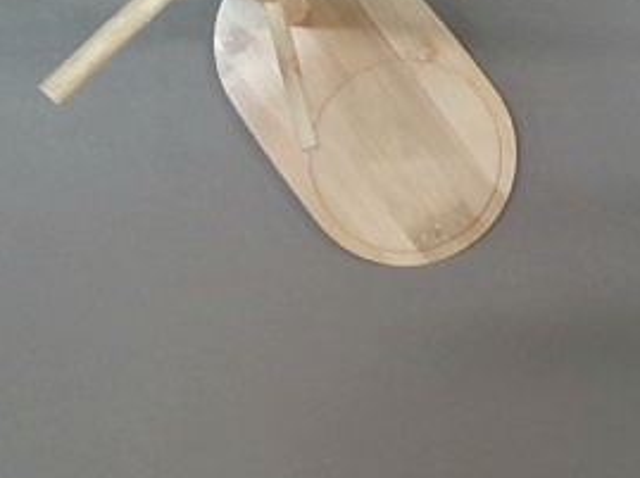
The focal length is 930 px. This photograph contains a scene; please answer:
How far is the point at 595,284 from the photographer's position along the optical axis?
0.588m

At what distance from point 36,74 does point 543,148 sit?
32.2 cm

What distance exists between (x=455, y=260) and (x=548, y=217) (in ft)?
0.215

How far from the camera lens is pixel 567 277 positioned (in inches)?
23.16

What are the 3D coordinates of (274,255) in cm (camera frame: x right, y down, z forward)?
(-2.8, 1.1, 59.8)

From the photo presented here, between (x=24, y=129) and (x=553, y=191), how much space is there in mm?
337

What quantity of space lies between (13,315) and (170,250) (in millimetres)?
112

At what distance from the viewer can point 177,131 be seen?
592mm

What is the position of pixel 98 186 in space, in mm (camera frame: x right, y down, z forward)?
(-139, -33, 599)

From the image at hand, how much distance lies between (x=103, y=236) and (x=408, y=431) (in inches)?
9.25

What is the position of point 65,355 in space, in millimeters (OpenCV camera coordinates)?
(-165, 76, 613)

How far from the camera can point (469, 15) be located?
0.572 meters

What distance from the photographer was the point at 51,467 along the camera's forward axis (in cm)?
62.3

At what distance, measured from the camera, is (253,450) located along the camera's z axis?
0.614 metres

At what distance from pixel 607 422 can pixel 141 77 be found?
37.5cm

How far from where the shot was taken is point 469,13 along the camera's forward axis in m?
0.572

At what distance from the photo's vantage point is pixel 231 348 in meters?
0.606

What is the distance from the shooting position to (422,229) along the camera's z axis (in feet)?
1.906
